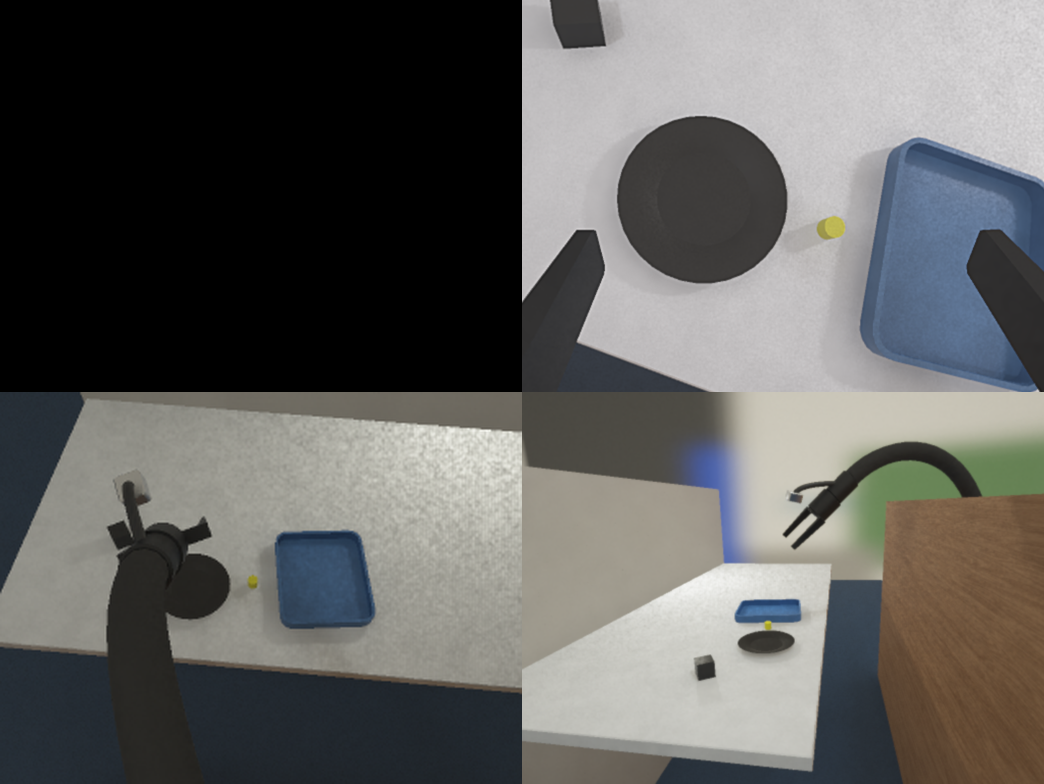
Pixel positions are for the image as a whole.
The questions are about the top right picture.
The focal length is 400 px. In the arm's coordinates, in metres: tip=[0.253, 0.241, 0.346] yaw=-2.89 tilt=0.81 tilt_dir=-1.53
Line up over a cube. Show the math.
Cube: at (576, 14)
Going straight down, the gripper lands at: (694, 268)
Offset right in the picture ≈ -0.120 m
Offset up in the picture ≈ 0.232 m
Picture right, in the arm's axes = (cos(yaw), sin(yaw)) = (cos(-2.89), sin(-2.89)) = (-0.969, -0.249)
Picture up, in the arm's axes = (-sin(yaw), cos(yaw)) = (0.249, -0.969)
Move = offset right × picture right + offset up × picture up = -0.120 × (-0.969, -0.249) + 0.232 × (0.249, -0.969) = (0.174, -0.195) m
Goal = tip + move = (0.253, 0.241) + (0.174, -0.195) = (0.427, 0.046) m
Length of the move = √(0.174² + (-0.195)²) = 0.261 m
Lined up before the move (within 0.02 m)? 0.261 ≥ 0.02, so no
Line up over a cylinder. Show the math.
Cylinder: at (830, 227)
Going straight down, the gripper lands at: (694, 268)
Offset right in the picture ≈ 0.137 m
Offset up in the picture ≈ 0.041 m
Picture right, in the arm's axes = (cos(yaw), sin(yaw)) = (cos(-2.89), sin(-2.89)) = (-0.969, -0.249)
Picture up, in the arm's axes = (-sin(yaw), cos(yaw)) = (0.249, -0.969)
Move = offset right × picture right + offset up × picture up = 0.137 × (-0.969, -0.249) + 0.041 × (0.249, -0.969) = (-0.123, -0.074) m
Goal = tip + move = (0.253, 0.241) + (-0.123, -0.074) = (0.130, 0.167) m
Length of the move = √((-0.123)² + (-0.074)²) = 0.144 m
Lined up before the move (within 0.02 m)? 0.144 ≥ 0.02, so no
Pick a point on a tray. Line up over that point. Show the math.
Tray: at (938, 254)
Going straight down, the gripper lands at: (694, 268)
Offset right in the picture ≈ 0.274 m
Offset up in the picture ≈ 0.016 m
Picture right, in the arm's axes = (cos(yaw), sin(yaw)) = (cos(-2.89), sin(-2.89)) = (-0.969, -0.249)
Picture up, in the arm's axes = (-sin(yaw), cos(yaw)) = (0.249, -0.969)
Move = offset right × picture right + offset up × picture up = 0.274 × (-0.969, -0.249) + 0.016 × (0.249, -0.969) = (-0.262, -0.084) m
Goal = tip + move = (0.253, 0.241) + (-0.262, -0.084) = (-0.009, 0.157) m
Length of the move = √((-0.262)² + (-0.084)²) = 0.275 m
Lined up before the move (within 0.02 m)? 0.275 ≥ 0.02, so no
